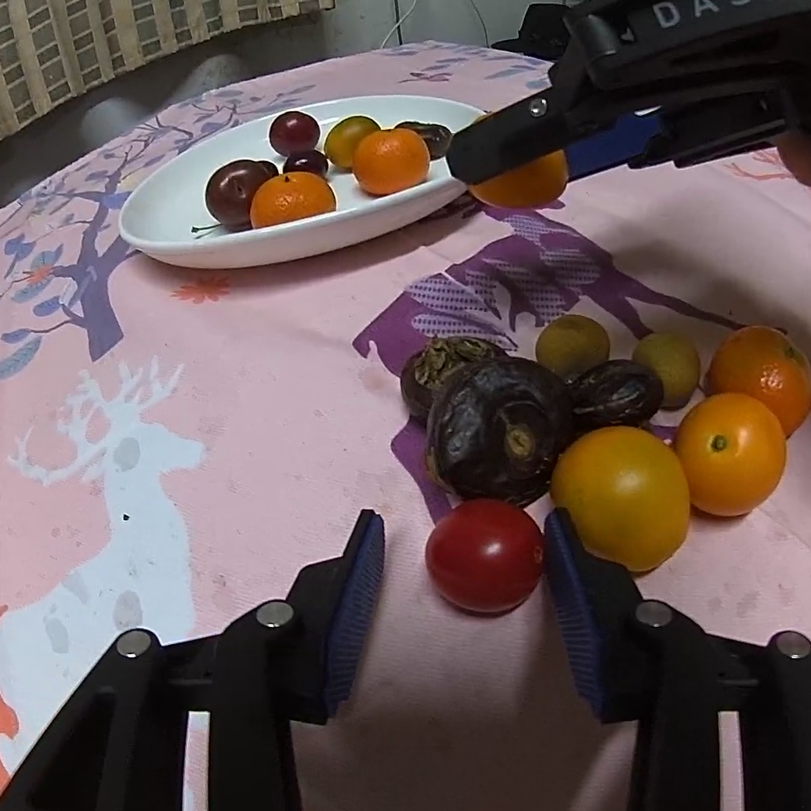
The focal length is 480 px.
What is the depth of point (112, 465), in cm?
15.3
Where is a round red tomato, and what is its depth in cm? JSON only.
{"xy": [483, 552], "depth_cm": 11.1}
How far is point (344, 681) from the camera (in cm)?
7.3
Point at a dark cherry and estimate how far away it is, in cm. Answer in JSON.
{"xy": [231, 188], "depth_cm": 22.7}
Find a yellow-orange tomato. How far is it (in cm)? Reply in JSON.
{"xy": [732, 446], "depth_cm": 11.9}
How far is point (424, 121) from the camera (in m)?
0.33
